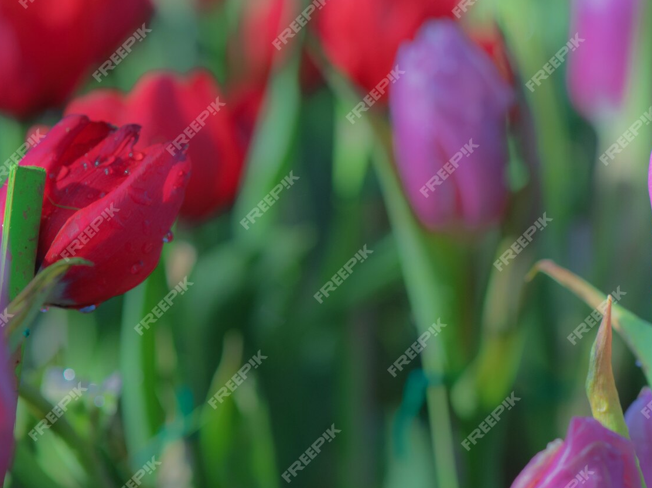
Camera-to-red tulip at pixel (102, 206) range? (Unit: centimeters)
36.6
